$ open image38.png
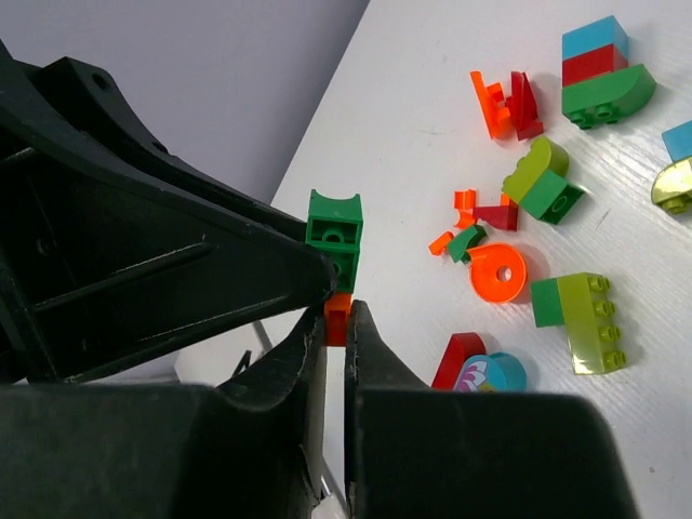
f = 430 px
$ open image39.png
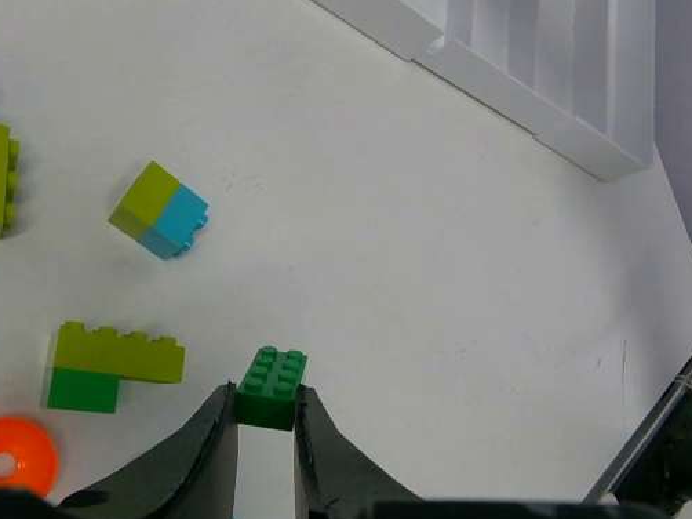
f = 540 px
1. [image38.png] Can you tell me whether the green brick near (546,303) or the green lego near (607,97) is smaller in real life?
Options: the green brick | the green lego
the green brick
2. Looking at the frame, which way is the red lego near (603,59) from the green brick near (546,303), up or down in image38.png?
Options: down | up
up
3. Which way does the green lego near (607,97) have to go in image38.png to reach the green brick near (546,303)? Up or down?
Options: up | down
down
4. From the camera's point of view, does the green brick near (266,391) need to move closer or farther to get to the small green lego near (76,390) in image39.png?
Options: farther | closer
farther
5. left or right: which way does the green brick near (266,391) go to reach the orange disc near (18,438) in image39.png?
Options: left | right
left
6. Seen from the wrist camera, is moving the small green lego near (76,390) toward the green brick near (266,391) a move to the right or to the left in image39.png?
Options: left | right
right
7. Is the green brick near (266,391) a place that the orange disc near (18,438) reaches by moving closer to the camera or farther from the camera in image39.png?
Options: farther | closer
closer
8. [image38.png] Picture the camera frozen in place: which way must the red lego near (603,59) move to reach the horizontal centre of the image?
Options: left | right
left
